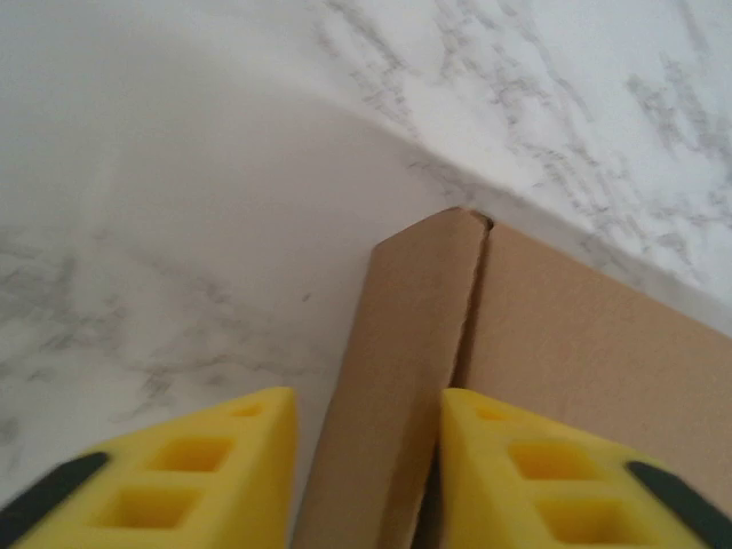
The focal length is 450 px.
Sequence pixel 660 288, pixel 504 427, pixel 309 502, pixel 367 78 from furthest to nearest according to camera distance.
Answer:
pixel 660 288 > pixel 367 78 > pixel 309 502 > pixel 504 427

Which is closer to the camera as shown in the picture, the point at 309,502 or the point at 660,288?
the point at 309,502

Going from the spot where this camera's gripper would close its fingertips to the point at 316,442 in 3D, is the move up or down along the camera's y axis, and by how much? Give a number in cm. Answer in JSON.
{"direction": "down", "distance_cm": 2.0}

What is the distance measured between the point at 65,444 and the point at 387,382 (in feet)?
0.24

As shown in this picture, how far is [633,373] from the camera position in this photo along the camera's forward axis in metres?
0.12

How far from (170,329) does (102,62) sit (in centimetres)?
6.7

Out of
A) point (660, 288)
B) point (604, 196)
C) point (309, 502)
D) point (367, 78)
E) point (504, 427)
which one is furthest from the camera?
point (660, 288)

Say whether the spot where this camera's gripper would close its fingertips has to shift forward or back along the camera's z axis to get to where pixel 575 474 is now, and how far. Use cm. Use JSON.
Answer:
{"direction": "back", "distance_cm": 2.8}

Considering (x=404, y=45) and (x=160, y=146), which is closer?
(x=160, y=146)

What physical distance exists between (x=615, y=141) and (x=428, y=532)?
23.0 centimetres

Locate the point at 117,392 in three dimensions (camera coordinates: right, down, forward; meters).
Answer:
(-0.058, 0.028, 0.104)

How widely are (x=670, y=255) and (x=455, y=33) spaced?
19.4 centimetres

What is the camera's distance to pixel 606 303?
0.12 meters

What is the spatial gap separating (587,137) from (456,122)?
92mm

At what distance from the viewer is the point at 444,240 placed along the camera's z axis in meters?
0.10

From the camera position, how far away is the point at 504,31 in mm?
191

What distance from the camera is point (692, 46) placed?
303 millimetres

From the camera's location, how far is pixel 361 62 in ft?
0.49

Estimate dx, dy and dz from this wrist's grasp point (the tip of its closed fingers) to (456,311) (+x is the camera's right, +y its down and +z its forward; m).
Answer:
(0.019, -0.021, 0.003)

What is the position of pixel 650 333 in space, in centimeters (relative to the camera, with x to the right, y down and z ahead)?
(8.4, 1.8, 13.0)

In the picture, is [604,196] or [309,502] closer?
[309,502]

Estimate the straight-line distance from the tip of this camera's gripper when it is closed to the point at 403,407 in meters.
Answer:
0.007

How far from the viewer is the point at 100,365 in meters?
0.10

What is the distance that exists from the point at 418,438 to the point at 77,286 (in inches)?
3.26

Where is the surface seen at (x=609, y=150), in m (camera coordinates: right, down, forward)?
(0.129, -0.064, 0.233)

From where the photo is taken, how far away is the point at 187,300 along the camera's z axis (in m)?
0.11

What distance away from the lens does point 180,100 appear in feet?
0.38
